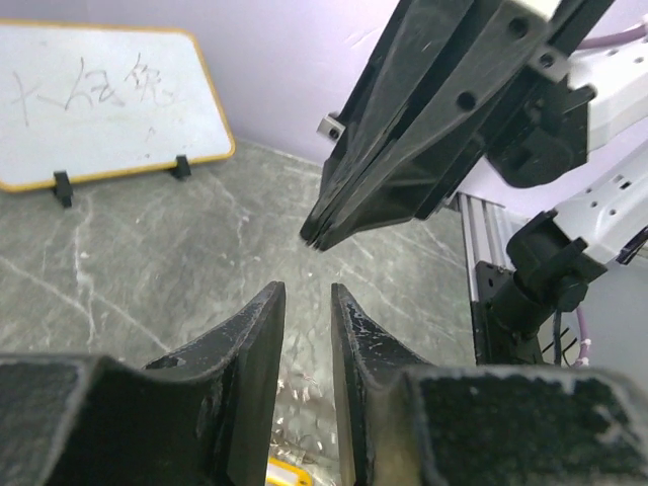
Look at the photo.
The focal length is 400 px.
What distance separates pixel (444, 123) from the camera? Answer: approximately 15.3 cm
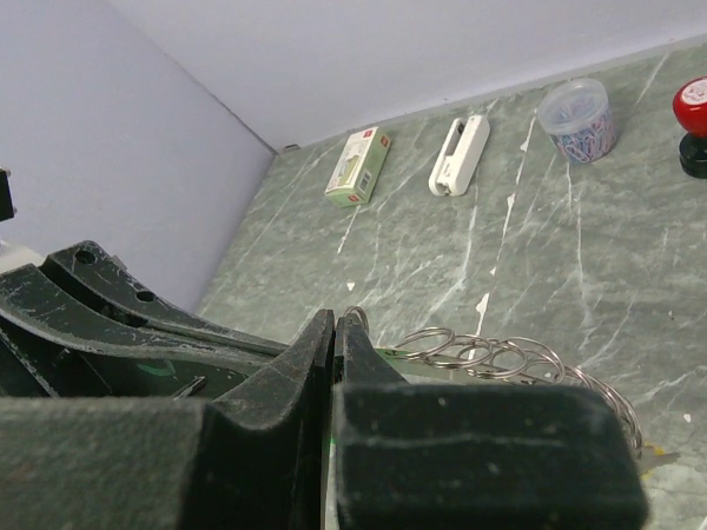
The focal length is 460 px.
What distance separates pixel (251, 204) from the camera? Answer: approximately 84.3 cm
